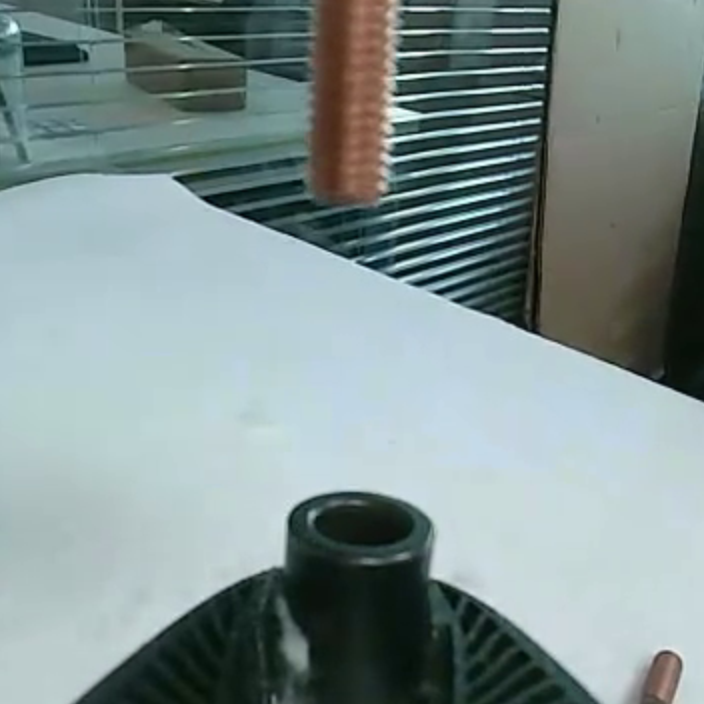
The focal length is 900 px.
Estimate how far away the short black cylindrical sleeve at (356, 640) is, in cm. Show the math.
Physical size ≈ 2.1 cm
Edges: (278, 636), (428, 645)
Size in pixels = √((428 - 278)² + (645 - 636)²) = 150 px
Distance = focal length × physical size / size in pixels = 900 × 2.1 / 150 = 12.6 cm
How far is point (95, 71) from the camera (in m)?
0.777
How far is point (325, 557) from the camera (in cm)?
12.0
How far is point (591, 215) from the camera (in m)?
1.137
